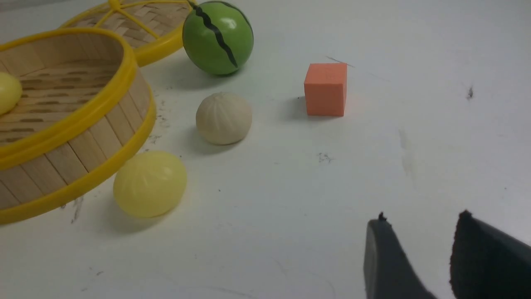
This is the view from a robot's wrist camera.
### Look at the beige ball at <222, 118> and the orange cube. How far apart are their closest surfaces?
About 0.050 m.

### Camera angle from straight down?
About 48°.

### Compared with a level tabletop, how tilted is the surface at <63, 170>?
About 88°.

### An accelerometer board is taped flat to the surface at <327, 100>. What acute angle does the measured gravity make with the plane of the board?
About 1°.

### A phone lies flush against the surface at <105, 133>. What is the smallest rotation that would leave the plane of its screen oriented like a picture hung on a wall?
About 3°.

